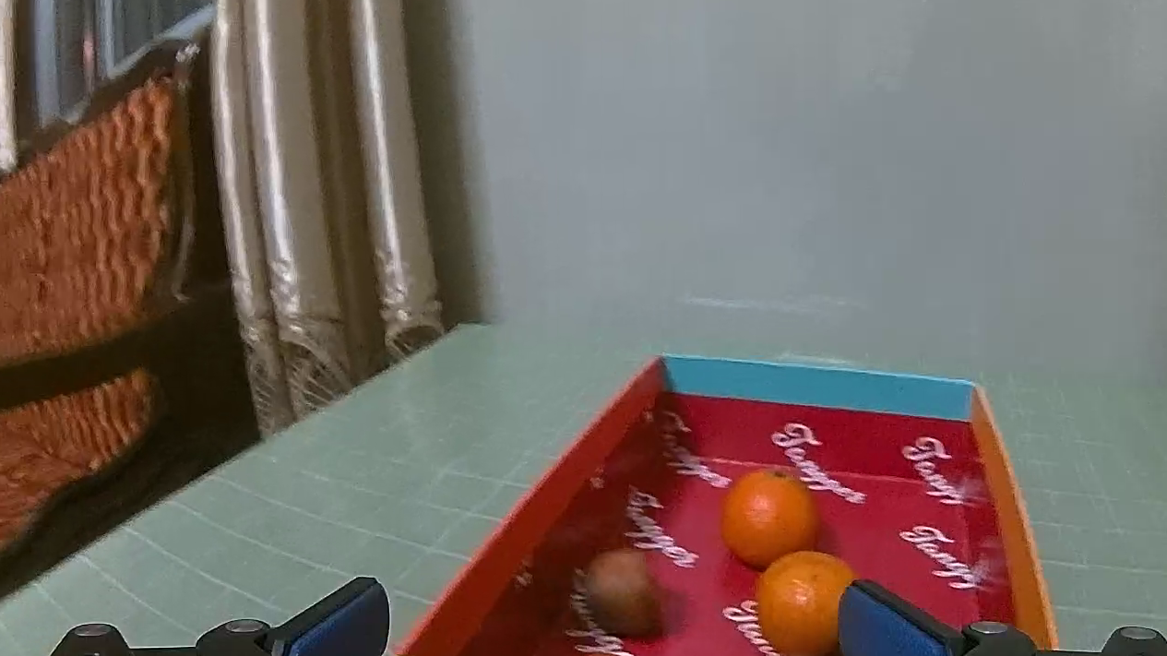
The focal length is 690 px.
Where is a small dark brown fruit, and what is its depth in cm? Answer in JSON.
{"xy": [618, 587], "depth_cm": 23.8}
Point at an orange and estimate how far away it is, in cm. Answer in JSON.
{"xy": [767, 520], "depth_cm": 26.1}
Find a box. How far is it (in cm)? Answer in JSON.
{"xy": [905, 466], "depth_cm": 32.7}
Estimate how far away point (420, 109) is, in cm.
65.2
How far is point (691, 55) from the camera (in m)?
0.525
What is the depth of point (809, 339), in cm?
57.5
